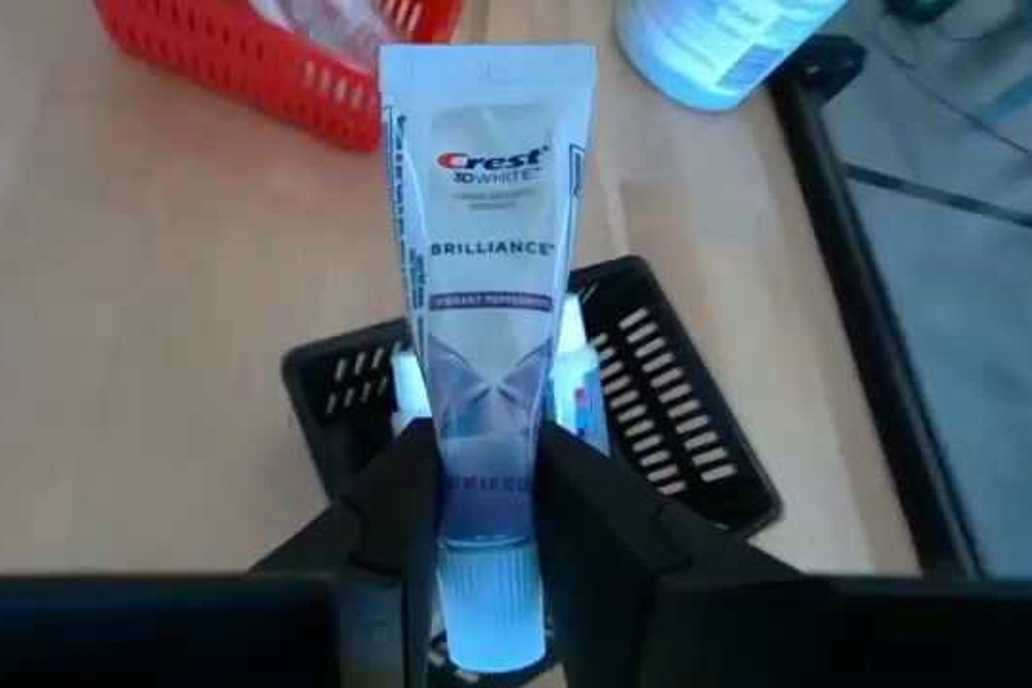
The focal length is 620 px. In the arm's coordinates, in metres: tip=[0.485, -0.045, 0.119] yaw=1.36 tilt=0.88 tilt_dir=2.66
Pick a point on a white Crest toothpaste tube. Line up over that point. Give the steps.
White Crest toothpaste tube: pixel (490, 230)
Going straight down, the gripper lands at: (488, 446)
Offset right in the image ~ -0.013 m
Offset up in the image ~ 0.020 m
Image right, in the arm's axes = (cos(yaw), sin(yaw)) = (cos(1.36), sin(1.36)) = (0.209, 0.978)
Image up, in the arm's axes = (-sin(yaw), cos(yaw)) = (-0.978, 0.209)
Move = offset right * image right + offset up * image up = -0.013 * (0.209, 0.978) + 0.020 * (-0.978, 0.209) = (-0.022, -0.009) m
Target = tip + move = (0.485, -0.045) + (-0.022, -0.009) = (0.463, -0.054) m
Distance to move = sqrt((-0.022)**2 + (-0.009)**2) = 0.024 m
Already lined up (within 0.02 m)? 0.024 >= 0.02, so no
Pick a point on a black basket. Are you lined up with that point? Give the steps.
Black basket: pixel (662, 409)
Going straight down, the gripper lands at: (488, 446)
Offset right in the image ~ 0.124 m
Offset up in the image ~ 0.058 m
Image right, in the arm's axes = (cos(yaw), sin(yaw)) = (cos(1.36), sin(1.36)) = (0.209, 0.978)
Image up, in the arm's axes = (-sin(yaw), cos(yaw)) = (-0.978, 0.209)
Move = offset right * image right + offset up * image up = 0.124 * (0.209, 0.978) + 0.058 * (-0.978, 0.209) = (-0.031, 0.133) m
Target = tip + move = (0.485, -0.045) + (-0.031, 0.133) = (0.454, 0.088) m
Distance to move = sqrt((-0.031)**2 + 0.133**2) = 0.137 m
Lined up (within 0.02 m)? 0.137 >= 0.02, so no
